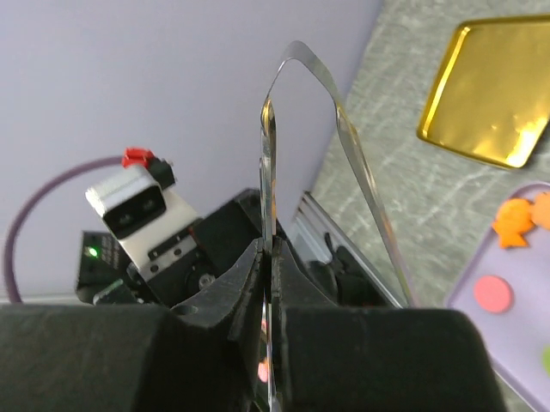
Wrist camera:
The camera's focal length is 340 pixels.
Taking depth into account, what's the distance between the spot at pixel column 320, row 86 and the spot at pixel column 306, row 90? 1.2 inches.
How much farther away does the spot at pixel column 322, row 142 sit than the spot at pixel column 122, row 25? 9.5 inches.
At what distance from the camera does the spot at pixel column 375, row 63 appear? 25.6 inches.
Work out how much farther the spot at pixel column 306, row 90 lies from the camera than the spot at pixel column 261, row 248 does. 22.2 inches.
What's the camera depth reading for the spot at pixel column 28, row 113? 21.5 inches.
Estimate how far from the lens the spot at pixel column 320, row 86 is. 27.6 inches.
